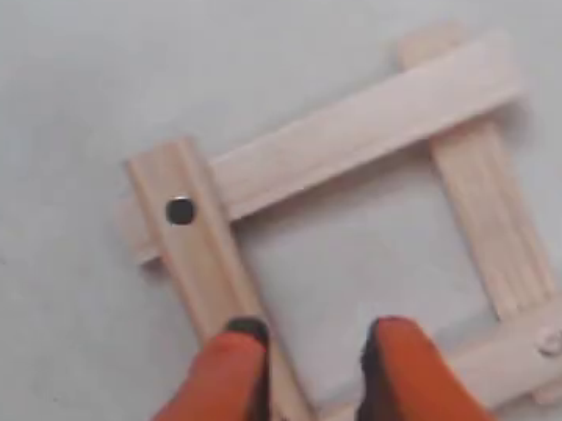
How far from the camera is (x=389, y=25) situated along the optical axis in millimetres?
205

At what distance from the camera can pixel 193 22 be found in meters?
0.204

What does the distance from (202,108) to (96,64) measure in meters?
0.030

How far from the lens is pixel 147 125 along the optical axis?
207 mm

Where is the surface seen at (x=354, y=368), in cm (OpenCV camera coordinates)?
(2.0, 4.3, 21.5)

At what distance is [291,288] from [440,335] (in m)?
0.043

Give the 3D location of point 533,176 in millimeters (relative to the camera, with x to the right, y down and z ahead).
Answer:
(70, -10, 211)

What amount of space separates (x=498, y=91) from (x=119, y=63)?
3.96 inches

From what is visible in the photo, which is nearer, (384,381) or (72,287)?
(384,381)

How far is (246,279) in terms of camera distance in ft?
0.675

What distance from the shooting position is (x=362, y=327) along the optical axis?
21.4 cm

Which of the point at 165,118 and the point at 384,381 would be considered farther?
the point at 165,118

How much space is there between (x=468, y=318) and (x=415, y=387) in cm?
12.4

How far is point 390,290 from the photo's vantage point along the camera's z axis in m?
0.213

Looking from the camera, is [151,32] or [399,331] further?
[151,32]

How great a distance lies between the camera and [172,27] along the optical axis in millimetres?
205

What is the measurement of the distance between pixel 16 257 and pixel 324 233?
0.269ft

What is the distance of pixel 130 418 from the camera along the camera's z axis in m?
0.216

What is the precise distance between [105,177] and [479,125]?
10.1cm

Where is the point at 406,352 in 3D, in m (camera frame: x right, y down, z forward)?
(0.017, 0.019, 0.103)

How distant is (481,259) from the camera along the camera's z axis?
20.9 centimetres
